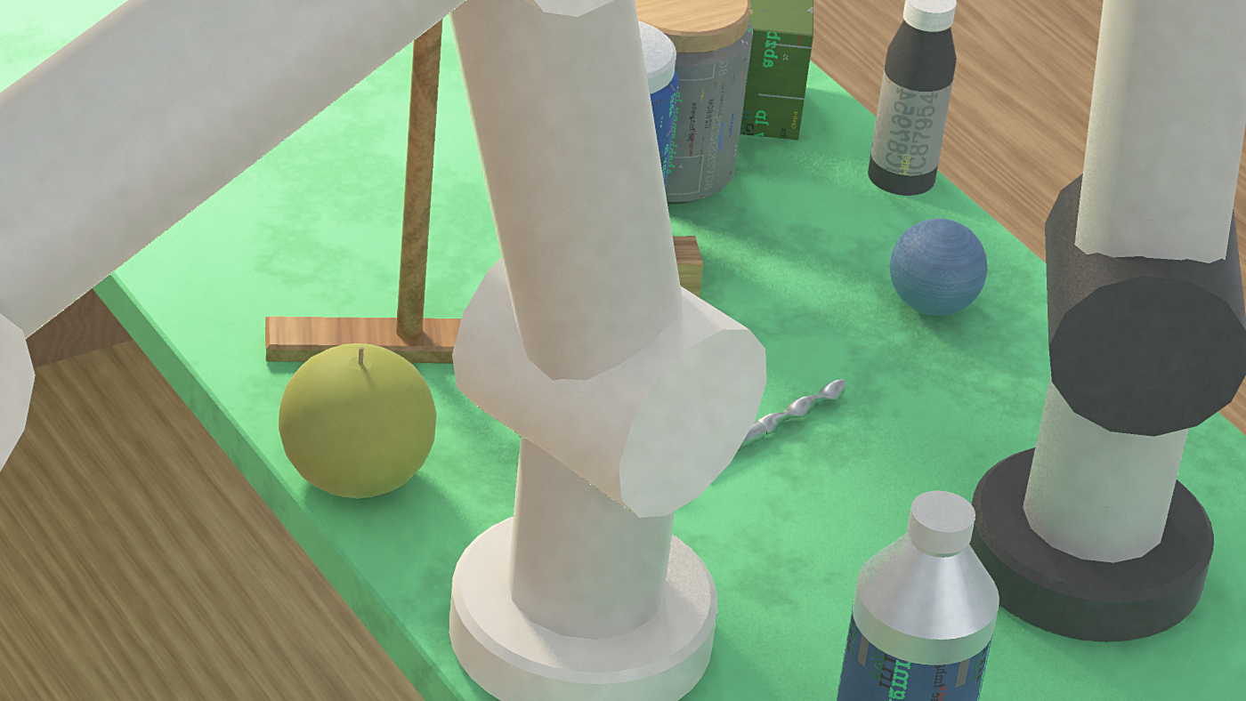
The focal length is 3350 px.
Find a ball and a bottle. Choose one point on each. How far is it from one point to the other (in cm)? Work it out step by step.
Ball: at (938, 267), depth ≈ 191.7 cm
Bottle: at (914, 100), depth ≈ 201.0 cm
Difference across the image ≈ 10.3 cm
Depth difference = 201.0 − 191.7 = 9.3 cm
Straight-line distance = √(difference across the image² + depth difference²) = √(10.3² + 9.3²) = 13.9 cm
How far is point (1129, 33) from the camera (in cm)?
155.8
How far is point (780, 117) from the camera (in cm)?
208.1
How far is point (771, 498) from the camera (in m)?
1.81
